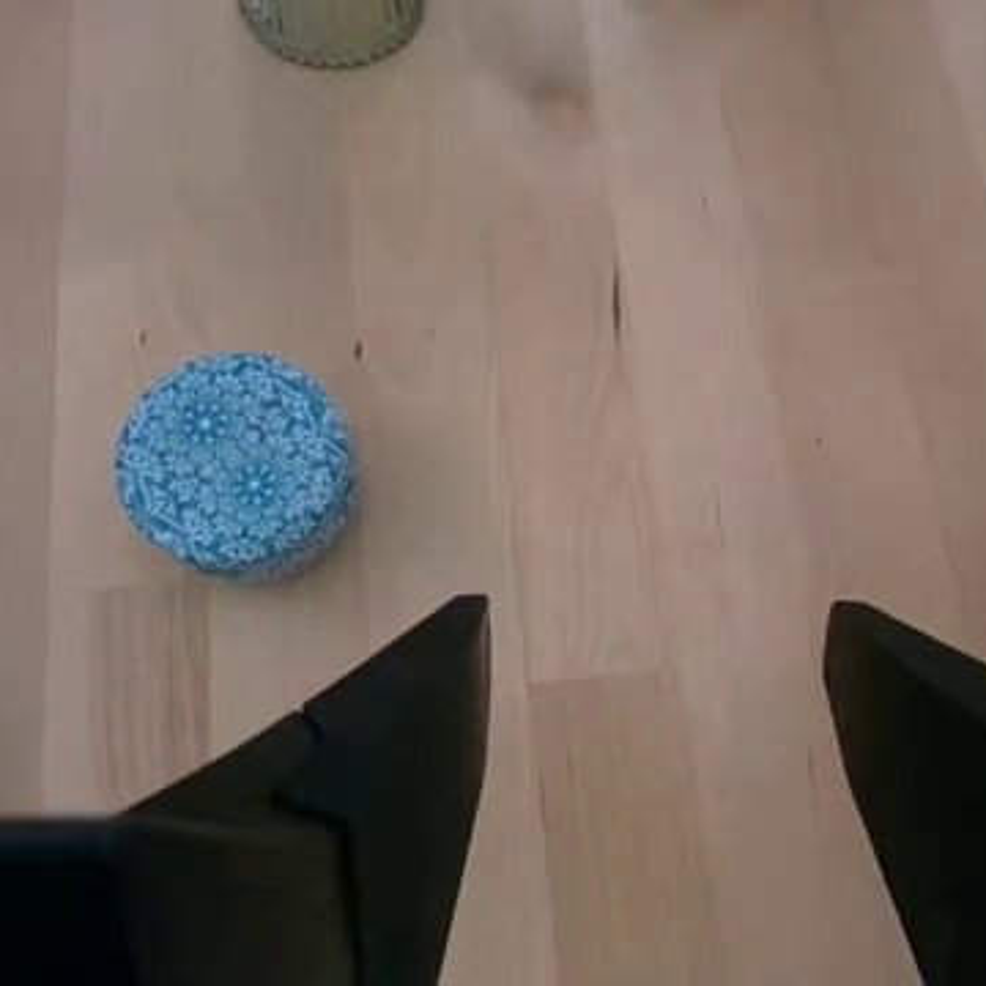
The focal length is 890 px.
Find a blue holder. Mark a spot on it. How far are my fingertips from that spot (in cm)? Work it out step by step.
Where the fingertips would meet: at (670, 643), depth ≈ 10.9 cm
Blue holder: at (239, 458), depth ≈ 24.0 cm
Ahead = object depth - fingertip depth = 24.0 - 10.9 = 13.1 cm
Right of the fingertips ≈ -10.4 cm
Down from the fingertips ≈ -2.7 cm
Straight-line distance = √(ahead² + right² + down²) = √(13.1² + (-10.4)² + (-2.7)²) = 16.9 cm
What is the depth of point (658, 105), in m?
0.330
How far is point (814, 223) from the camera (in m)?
0.322
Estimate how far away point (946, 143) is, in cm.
33.7
